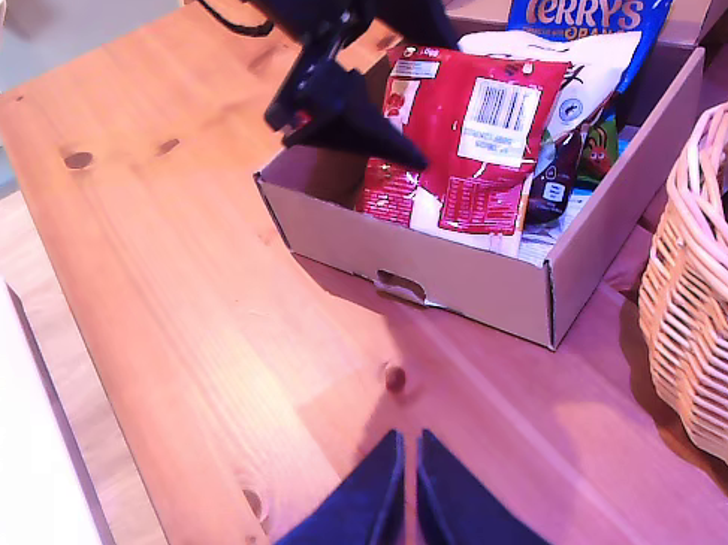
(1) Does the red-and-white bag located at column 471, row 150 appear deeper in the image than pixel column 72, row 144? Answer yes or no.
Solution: no
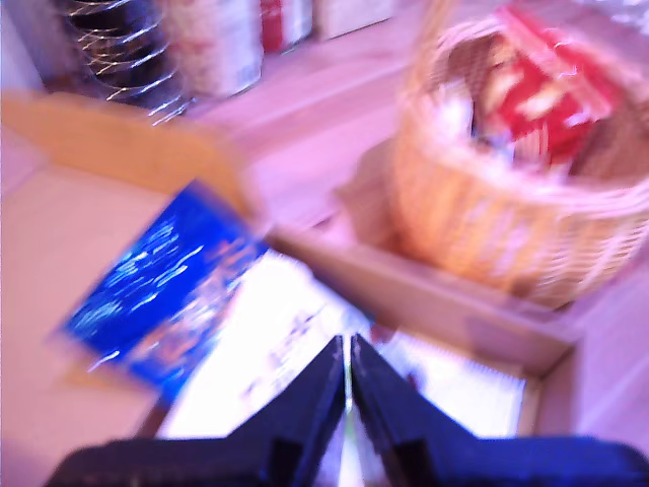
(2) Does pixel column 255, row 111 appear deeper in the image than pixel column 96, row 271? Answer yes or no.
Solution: yes
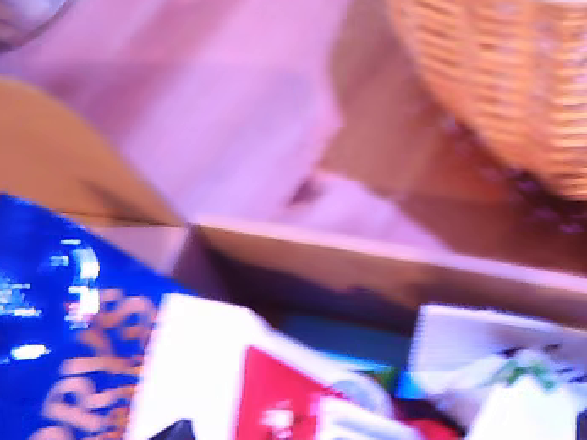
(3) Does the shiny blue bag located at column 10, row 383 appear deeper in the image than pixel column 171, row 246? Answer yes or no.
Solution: no
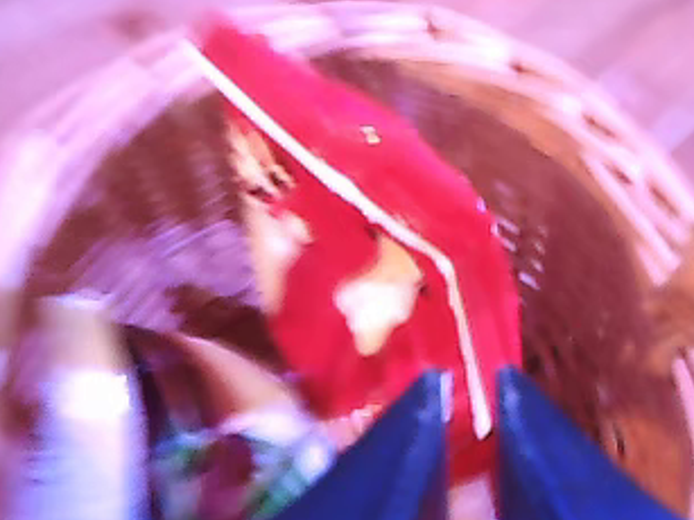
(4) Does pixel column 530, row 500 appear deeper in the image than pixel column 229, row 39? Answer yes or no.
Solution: no
